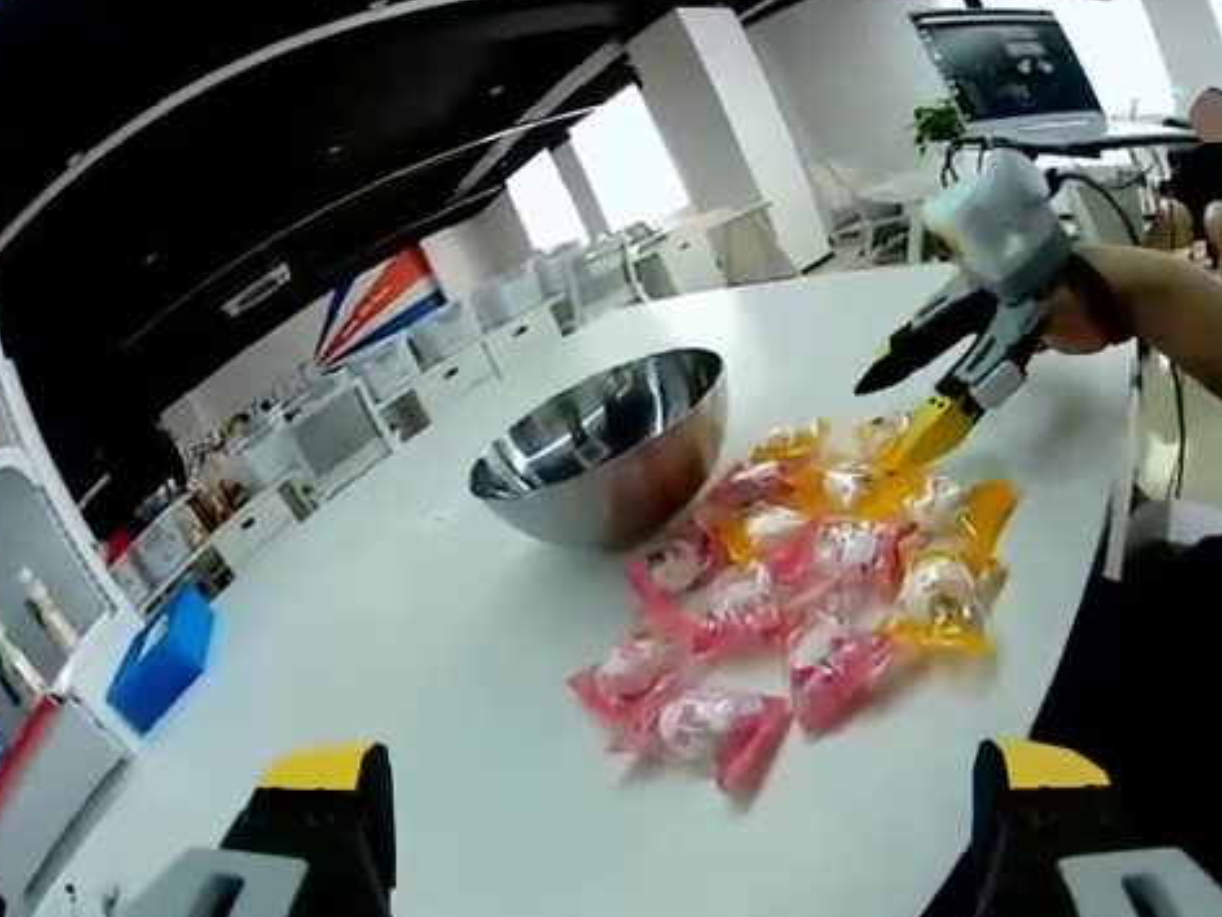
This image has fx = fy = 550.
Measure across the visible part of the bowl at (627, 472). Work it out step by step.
Real span ≈ 15.9 cm
Opposite edges: (512, 525), (725, 383)
Apparent span = sqrt((725 - 512)^2 + (525 - 383)^2) = 256 px
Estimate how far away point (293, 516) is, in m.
1.928
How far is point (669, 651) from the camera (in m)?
0.263
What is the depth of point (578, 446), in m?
0.424
